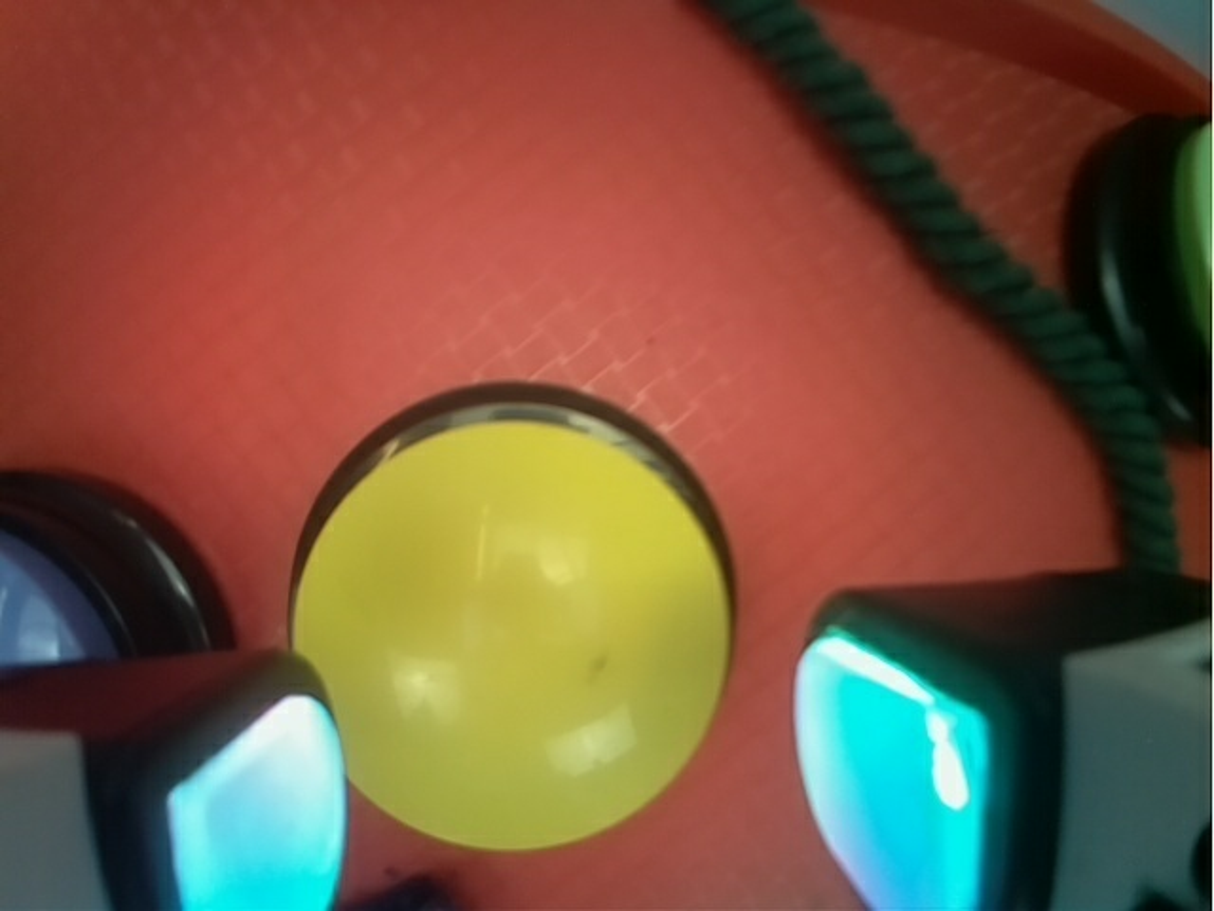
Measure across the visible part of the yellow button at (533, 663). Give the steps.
Real size ≈ 6.9 cm
Edge pixels: (438, 435), (603, 828)
Apparent size = √((603 − 438)² + (828 − 435)²) = 426 px
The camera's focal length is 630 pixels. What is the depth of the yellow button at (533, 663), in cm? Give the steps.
Distance = focal length × real size ÷ apparent size = 630 × 6.9 ÷ 426 = 10.2 cm
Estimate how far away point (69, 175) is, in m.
0.125
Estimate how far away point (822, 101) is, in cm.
12.7
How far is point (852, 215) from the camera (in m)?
0.135
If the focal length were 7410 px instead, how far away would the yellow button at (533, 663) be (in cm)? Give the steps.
Distance = focal length × real size ÷ apparent size = 7410 × 6.9 ÷ 426 = 120.0 cm
